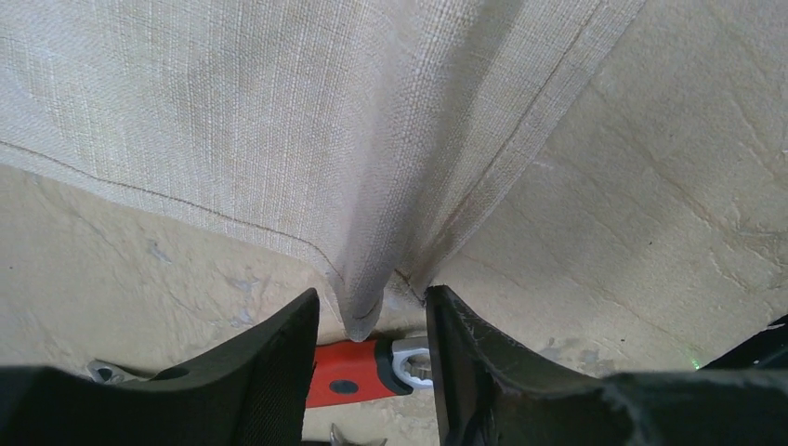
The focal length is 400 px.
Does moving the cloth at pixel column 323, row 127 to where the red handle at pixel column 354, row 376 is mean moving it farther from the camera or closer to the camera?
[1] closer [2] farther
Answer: 2
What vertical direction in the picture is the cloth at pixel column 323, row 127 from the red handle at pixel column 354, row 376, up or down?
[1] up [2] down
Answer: 1
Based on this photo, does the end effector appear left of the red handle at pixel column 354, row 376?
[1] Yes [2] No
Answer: 2
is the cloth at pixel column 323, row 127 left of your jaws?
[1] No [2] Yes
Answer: 2
